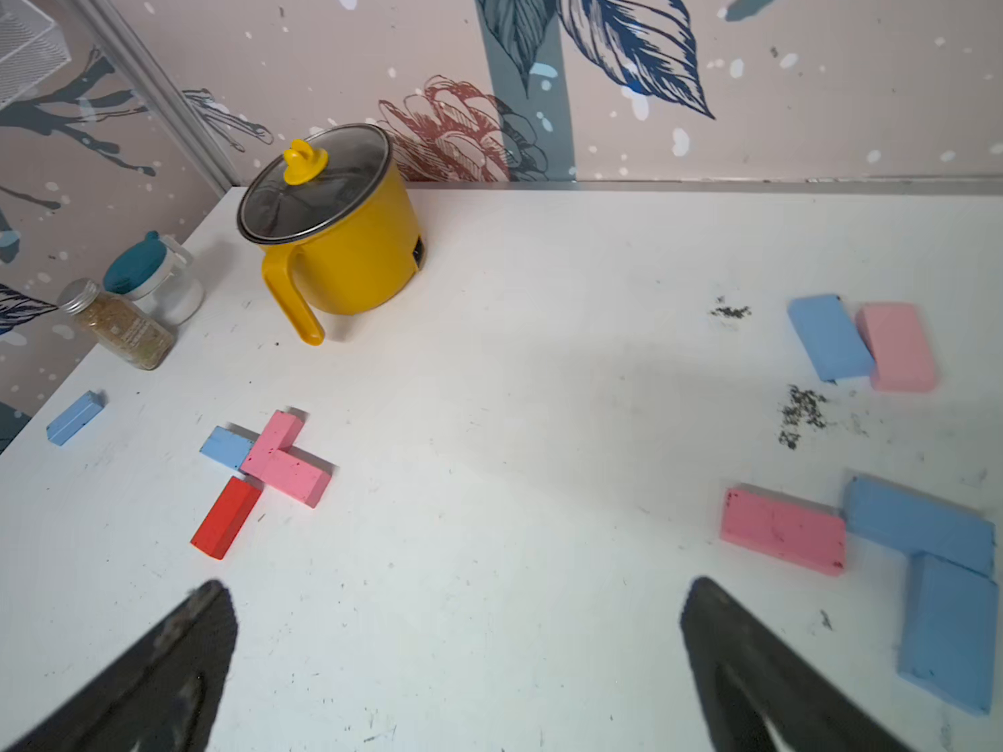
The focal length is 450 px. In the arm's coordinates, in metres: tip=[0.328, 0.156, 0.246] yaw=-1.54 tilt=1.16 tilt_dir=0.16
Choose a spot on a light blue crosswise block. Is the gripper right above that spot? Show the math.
Light blue crosswise block: at (898, 518)
Spot straight below the gripper: (575, 689)
Gap right in the image ≈ 0.193 m
Gap up in the image ≈ 0.071 m
Image right, in the arm's axes = (cos(yaw), sin(yaw)) = (cos(-1.54), sin(-1.54)) = (0.031, -1.000)
Image up, in the arm's axes = (-sin(yaw), cos(yaw)) = (1.000, 0.031)
Move = gap right * image right + gap up * image up = 0.193 * (0.031, -1.000) + 0.071 * (1.000, 0.031) = (0.077, -0.191) m
Goal = tip + move = (0.328, 0.156) + (0.077, -0.191) = (0.405, -0.035) m
Length of the move = sqrt(0.077^2 + (-0.191)^2) = 0.206 m
Lined up (within 0.02 m)? 0.206 >= 0.02, so no
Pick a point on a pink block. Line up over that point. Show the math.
Pink block: at (790, 531)
Spot straight below the gripper: (575, 689)
Gap right in the image ≈ 0.138 m
Gap up in the image ≈ 0.069 m
Image right, in the arm's axes = (cos(yaw), sin(yaw)) = (cos(-1.54), sin(-1.54)) = (0.031, -1.000)
Image up, in the arm's axes = (-sin(yaw), cos(yaw)) = (1.000, 0.031)
Move = gap right * image right + gap up * image up = 0.138 * (0.031, -1.000) + 0.069 * (1.000, 0.031) = (0.073, -0.136) m
Goal = tip + move = (0.328, 0.156) + (0.073, -0.136) = (0.401, 0.020) m
Length of the move = sqrt(0.073^2 + (-0.136)^2) = 0.154 m
Lined up already (within 0.02 m)? 0.154 >= 0.02, so no
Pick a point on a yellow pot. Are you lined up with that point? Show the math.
Yellow pot: at (324, 210)
Spot straight below the gripper: (575, 689)
Gap right in the image ≈ -0.162 m
Gap up in the image ≈ 0.328 m
Image right, in the arm's axes = (cos(yaw), sin(yaw)) = (cos(-1.54), sin(-1.54)) = (0.031, -1.000)
Image up, in the arm's axes = (-sin(yaw), cos(yaw)) = (1.000, 0.031)
Move = gap right * image right + gap up * image up = -0.162 * (0.031, -1.000) + 0.328 * (1.000, 0.031) = (0.323, 0.172) m
Goal = tip + move = (0.328, 0.156) + (0.323, 0.172) = (0.651, 0.328) m
Length of the move = sqrt(0.323^2 + 0.172^2) = 0.366 m
Lined up (within 0.02 m)? 0.366 >= 0.02, so no
